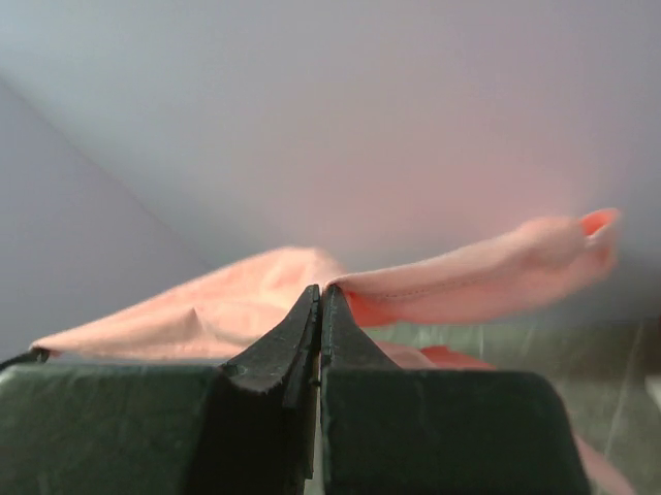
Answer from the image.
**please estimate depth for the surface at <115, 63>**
577 millimetres.

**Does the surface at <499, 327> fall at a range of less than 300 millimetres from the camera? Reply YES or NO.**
NO.

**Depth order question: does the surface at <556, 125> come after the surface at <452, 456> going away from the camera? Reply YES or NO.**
YES.

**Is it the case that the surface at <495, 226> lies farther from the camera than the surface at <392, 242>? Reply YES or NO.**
NO.

